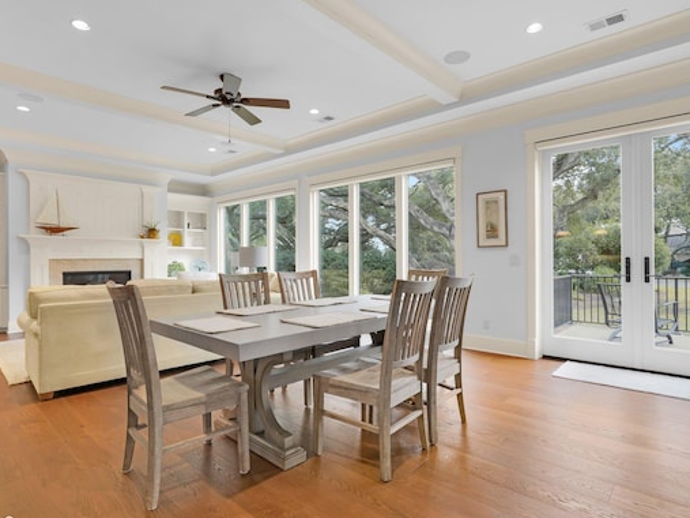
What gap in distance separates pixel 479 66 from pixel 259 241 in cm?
525

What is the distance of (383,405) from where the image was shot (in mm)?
2081

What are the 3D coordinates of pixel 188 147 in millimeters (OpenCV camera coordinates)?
(-2449, -1736, 6476)

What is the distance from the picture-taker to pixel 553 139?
14.0ft

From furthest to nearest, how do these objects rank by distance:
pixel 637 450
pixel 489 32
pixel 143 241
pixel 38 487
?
pixel 143 241 → pixel 489 32 → pixel 637 450 → pixel 38 487

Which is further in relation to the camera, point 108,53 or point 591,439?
point 108,53

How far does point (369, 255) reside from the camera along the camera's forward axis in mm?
6105

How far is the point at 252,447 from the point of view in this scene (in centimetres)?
236

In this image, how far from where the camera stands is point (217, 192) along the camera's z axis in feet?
28.6

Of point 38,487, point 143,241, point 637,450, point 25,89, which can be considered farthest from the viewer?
point 143,241

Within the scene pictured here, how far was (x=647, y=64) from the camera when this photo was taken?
347cm

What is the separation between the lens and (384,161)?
225 inches

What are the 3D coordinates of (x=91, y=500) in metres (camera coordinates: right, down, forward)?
(-1.16, 1.11, 1.90)

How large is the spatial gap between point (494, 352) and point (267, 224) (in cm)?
470

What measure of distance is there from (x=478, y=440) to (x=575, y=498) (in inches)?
25.3

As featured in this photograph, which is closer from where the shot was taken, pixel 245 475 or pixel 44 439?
pixel 245 475

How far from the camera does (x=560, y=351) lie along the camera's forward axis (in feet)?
14.4

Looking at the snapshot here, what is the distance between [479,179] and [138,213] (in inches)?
231

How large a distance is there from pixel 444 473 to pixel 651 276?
9.82ft

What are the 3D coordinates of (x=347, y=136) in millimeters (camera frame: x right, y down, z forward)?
(34, -1618, 5517)

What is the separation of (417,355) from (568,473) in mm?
947

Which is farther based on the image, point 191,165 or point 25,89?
point 191,165

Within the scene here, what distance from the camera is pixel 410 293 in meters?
2.13
